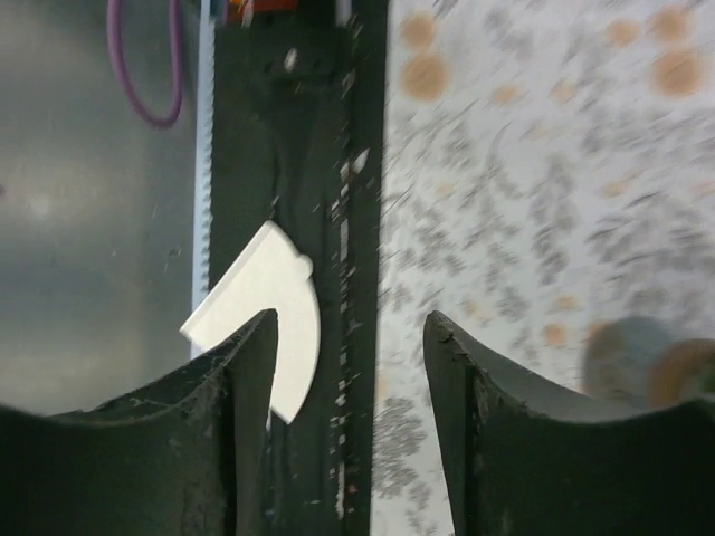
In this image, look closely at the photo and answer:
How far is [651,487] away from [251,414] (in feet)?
0.294

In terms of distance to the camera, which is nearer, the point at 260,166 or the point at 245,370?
the point at 245,370

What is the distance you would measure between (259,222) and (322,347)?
0.114m

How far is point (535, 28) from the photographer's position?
1.172 feet

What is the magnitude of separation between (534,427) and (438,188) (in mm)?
312

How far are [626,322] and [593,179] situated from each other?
116 mm

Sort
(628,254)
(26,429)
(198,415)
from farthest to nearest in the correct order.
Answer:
(628,254) → (198,415) → (26,429)

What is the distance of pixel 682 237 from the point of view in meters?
0.343

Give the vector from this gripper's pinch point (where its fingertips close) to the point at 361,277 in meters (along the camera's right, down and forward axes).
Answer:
(0.007, -0.011, 0.210)

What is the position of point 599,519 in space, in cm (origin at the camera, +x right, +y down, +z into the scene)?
(2.9, 2.9, 5.1)

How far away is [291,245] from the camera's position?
0.359m

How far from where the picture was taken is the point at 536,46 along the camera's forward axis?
356 mm

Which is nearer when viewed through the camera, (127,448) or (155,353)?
(127,448)

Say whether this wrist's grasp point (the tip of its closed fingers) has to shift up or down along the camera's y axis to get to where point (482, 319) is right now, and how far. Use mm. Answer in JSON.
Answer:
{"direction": "down", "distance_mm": 23}

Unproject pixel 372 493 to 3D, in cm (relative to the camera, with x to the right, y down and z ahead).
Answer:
(1.4, 18.0, 35.0)

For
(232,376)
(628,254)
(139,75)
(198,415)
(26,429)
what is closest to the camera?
(26,429)

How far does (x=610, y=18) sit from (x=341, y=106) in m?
0.231

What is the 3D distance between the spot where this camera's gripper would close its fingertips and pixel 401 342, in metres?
0.212

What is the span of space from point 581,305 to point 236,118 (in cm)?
32.0

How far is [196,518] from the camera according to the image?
75 mm

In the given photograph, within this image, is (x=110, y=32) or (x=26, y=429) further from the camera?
(x=110, y=32)

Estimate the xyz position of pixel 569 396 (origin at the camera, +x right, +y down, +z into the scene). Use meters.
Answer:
(0.038, 0.023, 0.077)

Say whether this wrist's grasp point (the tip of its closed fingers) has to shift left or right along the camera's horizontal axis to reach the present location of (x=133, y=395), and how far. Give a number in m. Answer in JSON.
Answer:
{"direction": "left", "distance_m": 0.039}

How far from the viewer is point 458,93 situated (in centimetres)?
35.9

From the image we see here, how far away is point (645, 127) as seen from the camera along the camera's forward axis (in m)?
0.348

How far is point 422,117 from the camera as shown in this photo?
0.360m

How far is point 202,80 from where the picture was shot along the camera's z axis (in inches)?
14.56
